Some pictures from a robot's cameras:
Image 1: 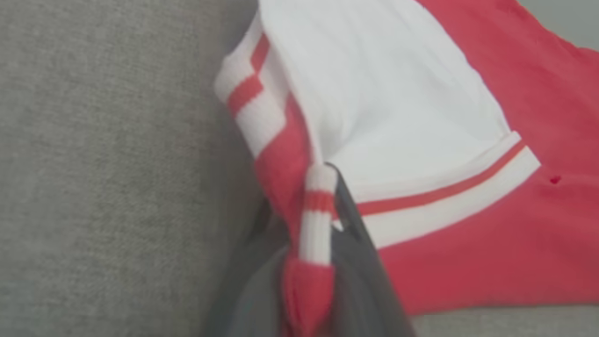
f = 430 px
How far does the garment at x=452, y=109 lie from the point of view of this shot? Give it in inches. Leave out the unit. 5.8
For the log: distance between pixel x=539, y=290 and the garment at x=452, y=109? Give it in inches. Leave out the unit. 2.8
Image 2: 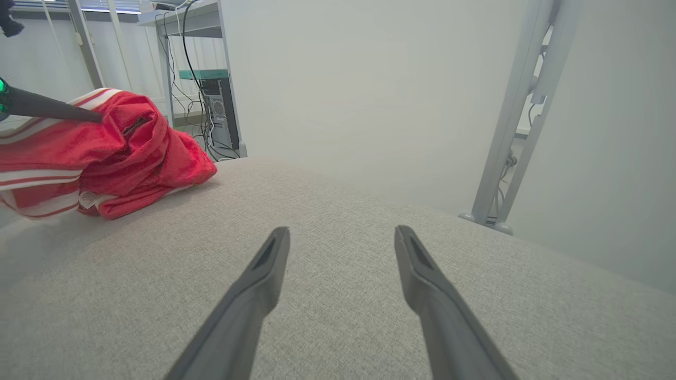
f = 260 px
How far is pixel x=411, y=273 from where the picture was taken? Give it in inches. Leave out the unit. 3.1
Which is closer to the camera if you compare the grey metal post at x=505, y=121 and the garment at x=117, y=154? garment
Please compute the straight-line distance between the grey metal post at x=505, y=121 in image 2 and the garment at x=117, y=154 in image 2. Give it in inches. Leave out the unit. 23.1
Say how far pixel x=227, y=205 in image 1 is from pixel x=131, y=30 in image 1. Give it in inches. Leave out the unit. 2.3
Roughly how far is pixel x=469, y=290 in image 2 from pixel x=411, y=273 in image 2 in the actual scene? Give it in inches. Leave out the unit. 5.9
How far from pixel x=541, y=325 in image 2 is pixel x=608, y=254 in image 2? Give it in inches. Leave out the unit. 16.5
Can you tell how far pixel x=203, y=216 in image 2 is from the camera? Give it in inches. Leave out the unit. 11.7
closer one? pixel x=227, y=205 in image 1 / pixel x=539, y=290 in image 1 pixel x=227, y=205 in image 1
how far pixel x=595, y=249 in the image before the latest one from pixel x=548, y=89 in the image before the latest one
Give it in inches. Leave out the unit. 4.0
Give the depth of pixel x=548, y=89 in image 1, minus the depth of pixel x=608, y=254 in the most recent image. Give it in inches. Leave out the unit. -7.8
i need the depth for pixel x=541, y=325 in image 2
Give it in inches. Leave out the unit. 6.8
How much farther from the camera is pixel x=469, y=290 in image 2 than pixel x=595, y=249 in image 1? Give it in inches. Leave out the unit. 1.3
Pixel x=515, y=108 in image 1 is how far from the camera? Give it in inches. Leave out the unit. 8.1
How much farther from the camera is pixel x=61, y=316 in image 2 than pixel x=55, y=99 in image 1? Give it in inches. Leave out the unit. 3.3
